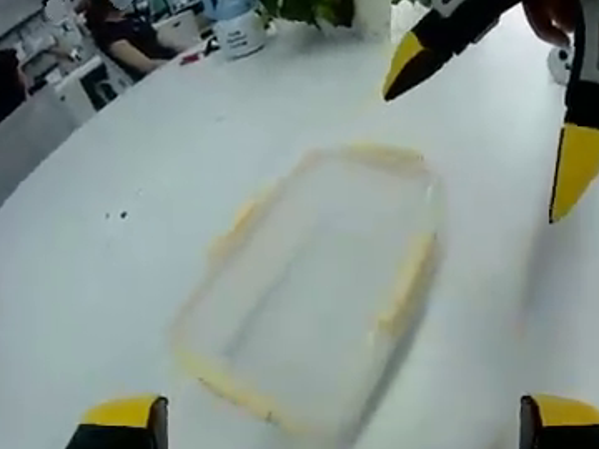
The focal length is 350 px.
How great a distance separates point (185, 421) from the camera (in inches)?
8.11

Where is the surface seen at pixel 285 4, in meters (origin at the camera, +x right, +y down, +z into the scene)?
(-0.049, -0.475, 0.658)

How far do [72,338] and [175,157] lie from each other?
27.7 centimetres

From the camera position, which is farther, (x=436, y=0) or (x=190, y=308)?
(x=190, y=308)

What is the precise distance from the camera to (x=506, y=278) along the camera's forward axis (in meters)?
0.21

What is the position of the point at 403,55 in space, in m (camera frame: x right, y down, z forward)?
(0.063, -0.110, 0.202)

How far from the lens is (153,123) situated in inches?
23.53

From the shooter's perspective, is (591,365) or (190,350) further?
(190,350)

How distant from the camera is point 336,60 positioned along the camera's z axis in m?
0.57

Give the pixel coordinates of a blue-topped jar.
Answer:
(232, 9)

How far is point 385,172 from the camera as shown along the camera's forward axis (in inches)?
12.75

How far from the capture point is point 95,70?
235.9cm

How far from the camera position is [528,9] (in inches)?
6.24

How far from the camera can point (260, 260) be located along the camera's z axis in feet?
0.95

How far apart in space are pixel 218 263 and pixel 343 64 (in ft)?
1.37

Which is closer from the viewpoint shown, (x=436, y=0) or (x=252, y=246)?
(x=436, y=0)

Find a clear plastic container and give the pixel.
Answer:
(315,283)

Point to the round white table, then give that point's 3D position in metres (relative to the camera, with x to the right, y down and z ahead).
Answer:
[82,266], at (-0.263, 0.046, 0.363)

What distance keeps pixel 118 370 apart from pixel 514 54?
2.267 feet

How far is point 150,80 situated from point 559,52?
0.97 metres
